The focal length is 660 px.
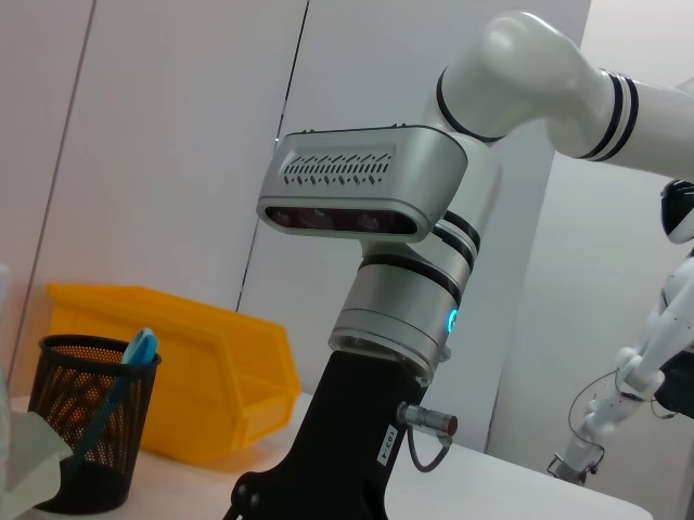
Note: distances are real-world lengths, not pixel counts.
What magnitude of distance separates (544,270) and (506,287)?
162.0cm

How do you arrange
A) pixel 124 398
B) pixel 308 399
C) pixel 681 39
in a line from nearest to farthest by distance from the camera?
pixel 124 398, pixel 308 399, pixel 681 39

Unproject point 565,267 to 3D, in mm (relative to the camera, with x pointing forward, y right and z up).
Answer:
(2415, 820, -17)

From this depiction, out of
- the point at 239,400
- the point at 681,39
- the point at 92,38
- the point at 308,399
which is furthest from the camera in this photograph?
the point at 681,39

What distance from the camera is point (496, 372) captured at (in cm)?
90.1

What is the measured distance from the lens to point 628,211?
92.54 inches

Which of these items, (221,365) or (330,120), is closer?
(221,365)

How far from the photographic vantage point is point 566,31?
2.978 ft

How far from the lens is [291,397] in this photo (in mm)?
660

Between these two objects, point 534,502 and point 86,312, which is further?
point 534,502

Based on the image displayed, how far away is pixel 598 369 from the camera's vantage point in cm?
236.3

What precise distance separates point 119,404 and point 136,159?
365 millimetres

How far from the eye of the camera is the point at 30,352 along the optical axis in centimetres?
66.2

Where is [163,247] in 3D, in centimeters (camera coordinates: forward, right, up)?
(81.7, -21.8, 1.9)

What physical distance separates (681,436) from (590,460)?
0.54 m

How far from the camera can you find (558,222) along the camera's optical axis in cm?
243.1

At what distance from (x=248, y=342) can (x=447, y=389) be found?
348mm

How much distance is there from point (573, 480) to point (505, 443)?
0.50 metres

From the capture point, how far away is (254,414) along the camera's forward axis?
57.2cm

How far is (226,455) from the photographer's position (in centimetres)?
61.8

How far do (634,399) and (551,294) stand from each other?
2.214ft

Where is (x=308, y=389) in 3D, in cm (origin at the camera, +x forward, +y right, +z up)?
(97.0, -4.6, -18.7)

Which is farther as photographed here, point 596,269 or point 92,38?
point 596,269
